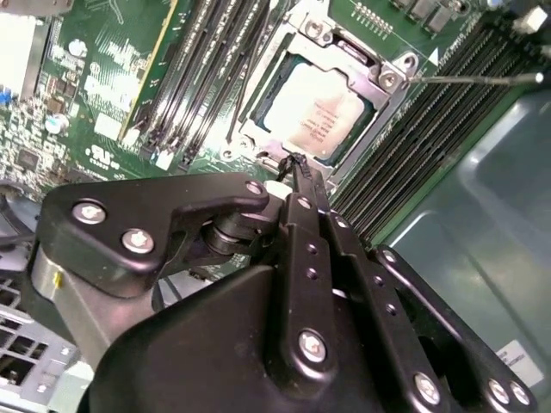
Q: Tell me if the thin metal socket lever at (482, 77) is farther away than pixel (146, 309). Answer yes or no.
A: yes
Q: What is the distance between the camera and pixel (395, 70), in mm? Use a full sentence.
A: The camera sees pixel (395, 70) at a depth of 175 mm.
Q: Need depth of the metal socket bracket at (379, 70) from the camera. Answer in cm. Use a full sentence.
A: The camera sees the metal socket bracket at (379, 70) at a depth of 17.7 cm.
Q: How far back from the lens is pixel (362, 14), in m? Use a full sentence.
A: The range from the camera to pixel (362, 14) is 0.166 m.
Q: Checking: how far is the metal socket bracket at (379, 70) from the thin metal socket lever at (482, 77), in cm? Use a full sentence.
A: Measured point to point, the metal socket bracket at (379, 70) and the thin metal socket lever at (482, 77) are 5.4 cm apart.
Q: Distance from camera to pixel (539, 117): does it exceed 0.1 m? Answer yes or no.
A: yes
